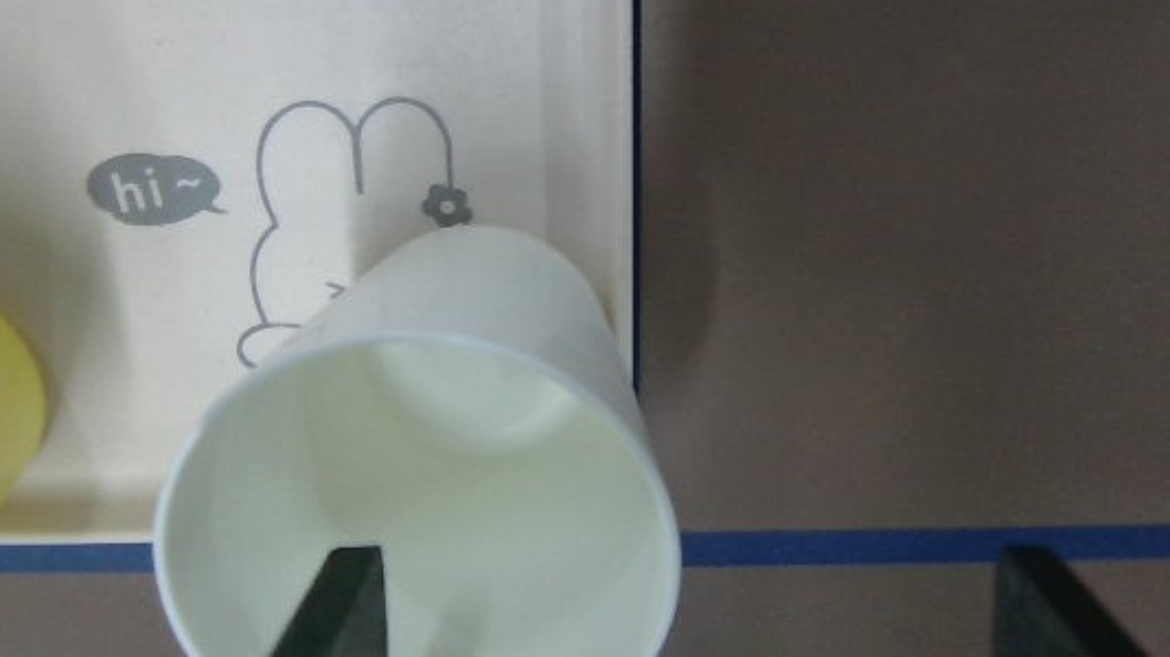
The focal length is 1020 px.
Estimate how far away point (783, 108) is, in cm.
21.9
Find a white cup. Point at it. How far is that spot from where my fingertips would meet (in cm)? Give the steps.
Where the fingertips would meet: pixel (699, 567), depth ≈ 16.0 cm
White cup: pixel (448, 419), depth ≈ 23.7 cm
Ahead = object depth - fingertip depth = 23.7 - 16.0 = 7.7 cm
Right of the fingertips ≈ -5.3 cm
Down from the fingertips ≈ -0.7 cm
Straight-line distance = sqrt(ahead^2 + right^2 + down^2) = sqrt(7.7^2 + (-5.3)^2 + (-0.7)^2) = 9.4 cm
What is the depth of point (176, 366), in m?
0.232
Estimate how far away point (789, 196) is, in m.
0.224
